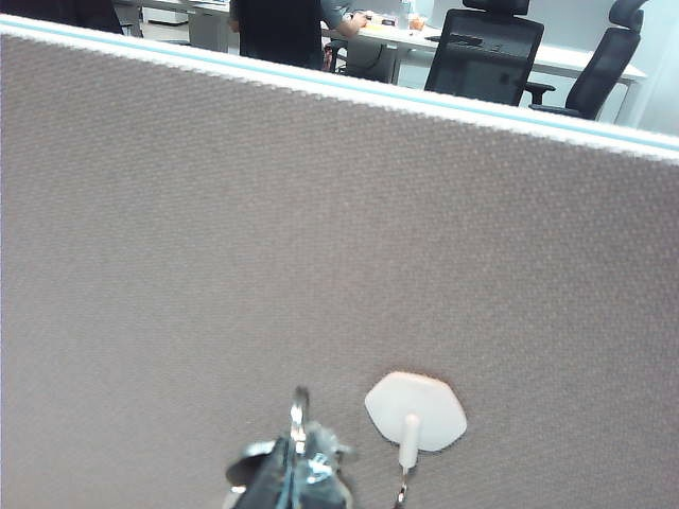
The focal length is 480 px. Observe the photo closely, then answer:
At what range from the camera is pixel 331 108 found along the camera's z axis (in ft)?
0.380

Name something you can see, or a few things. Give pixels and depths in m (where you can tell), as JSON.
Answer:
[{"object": "hook", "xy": [416, 411], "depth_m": 0.151}, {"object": "key ring", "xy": [300, 411]}]

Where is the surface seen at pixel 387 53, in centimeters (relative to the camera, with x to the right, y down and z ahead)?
(28.0, -132.5, 321.5)

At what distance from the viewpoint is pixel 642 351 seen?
12.2cm

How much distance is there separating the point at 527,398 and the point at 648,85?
3.554 m

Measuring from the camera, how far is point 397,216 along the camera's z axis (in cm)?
12.4

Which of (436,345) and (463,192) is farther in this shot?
(436,345)

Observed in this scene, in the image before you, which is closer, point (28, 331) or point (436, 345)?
point (436, 345)

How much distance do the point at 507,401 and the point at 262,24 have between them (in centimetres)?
269.2

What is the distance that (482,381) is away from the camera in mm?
141

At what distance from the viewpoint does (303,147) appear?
0.403 ft

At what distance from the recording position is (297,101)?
118mm

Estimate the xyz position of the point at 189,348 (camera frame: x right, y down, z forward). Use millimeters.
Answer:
(-56, 34, 172)

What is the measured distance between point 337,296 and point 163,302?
64 mm

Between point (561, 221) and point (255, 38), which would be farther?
point (255, 38)

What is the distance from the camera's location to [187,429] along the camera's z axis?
7.76 inches

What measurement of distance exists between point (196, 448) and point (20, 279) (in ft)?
0.312

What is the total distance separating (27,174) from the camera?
6.09 inches
